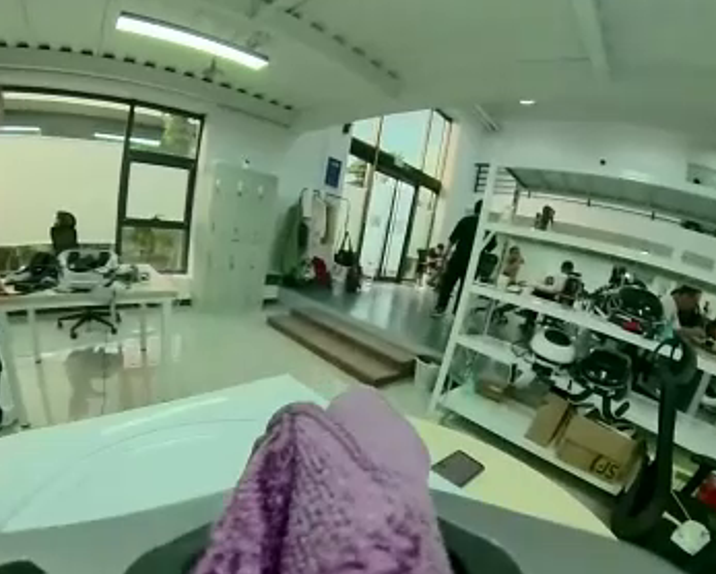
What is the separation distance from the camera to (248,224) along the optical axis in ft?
12.630

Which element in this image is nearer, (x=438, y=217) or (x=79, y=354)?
(x=79, y=354)

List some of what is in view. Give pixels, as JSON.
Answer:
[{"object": "cloth", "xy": [324, 550]}]

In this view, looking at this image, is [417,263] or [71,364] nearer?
[71,364]

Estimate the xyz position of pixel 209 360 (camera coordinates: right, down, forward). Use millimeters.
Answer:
(-1314, 633, 2508)

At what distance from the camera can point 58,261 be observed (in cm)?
132.6

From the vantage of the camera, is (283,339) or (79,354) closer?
(79,354)

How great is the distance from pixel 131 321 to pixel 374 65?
11.906 ft

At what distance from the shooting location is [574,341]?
1.733 metres

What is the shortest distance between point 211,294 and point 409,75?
3.361 m

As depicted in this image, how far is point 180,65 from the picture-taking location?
2.861 meters

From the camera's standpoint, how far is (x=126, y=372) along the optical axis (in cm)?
199.0

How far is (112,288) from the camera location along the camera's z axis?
134.8cm

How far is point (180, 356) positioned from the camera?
8.074 feet

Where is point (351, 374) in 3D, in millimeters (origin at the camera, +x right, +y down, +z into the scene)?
(-48, 778, 2682)

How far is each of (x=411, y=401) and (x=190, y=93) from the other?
418.4cm

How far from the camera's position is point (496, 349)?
194.4 centimetres

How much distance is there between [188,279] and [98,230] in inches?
52.46
